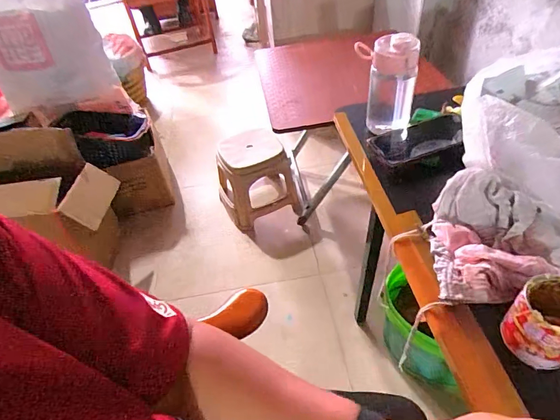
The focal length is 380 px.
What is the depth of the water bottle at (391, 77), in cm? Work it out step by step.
Endpoints: (387, 34), (387, 132)
Real size ≈ 15.7 cm
Size in pixels = 132 - 34 = 98 px
Depth = focal length · real size / size in pixels = 380 · 15.7 / 98 = 60.9 cm
